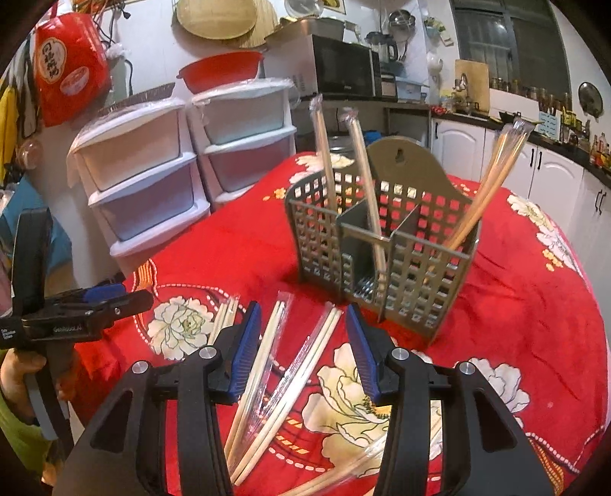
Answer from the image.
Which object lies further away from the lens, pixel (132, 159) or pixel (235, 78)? pixel (235, 78)
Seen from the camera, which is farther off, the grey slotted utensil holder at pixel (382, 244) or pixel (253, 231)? pixel (253, 231)
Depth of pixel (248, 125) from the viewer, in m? 0.640
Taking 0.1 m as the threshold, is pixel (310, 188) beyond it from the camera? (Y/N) Y
